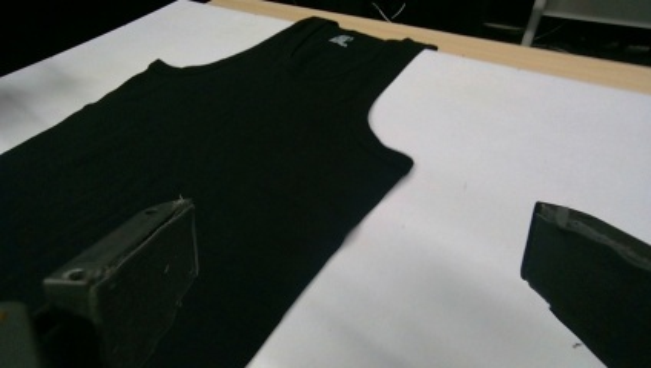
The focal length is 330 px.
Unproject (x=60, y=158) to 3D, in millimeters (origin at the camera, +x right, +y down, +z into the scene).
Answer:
(-262, -25, 328)

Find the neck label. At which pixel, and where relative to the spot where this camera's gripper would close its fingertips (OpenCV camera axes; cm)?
[340, 39], offset (1.1, -19.7, 32.6)

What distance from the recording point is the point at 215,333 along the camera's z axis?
194 millimetres

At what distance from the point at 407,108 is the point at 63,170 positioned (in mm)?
334

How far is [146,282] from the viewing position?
6.6cm

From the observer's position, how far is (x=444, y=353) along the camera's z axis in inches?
6.90

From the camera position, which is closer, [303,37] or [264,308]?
[264,308]

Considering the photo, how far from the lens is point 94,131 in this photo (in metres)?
0.35

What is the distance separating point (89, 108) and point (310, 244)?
33.8cm

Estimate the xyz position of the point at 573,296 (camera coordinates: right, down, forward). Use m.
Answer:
(0.056, 0.026, 0.075)

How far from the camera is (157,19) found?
1.905ft

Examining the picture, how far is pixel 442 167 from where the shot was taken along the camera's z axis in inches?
10.46

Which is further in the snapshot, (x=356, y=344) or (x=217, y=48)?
(x=217, y=48)

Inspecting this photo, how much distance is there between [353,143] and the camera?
0.961ft

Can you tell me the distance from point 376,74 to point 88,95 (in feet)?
1.18

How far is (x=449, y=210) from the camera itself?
237 millimetres

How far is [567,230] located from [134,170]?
0.32 m

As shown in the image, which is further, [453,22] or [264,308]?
[453,22]
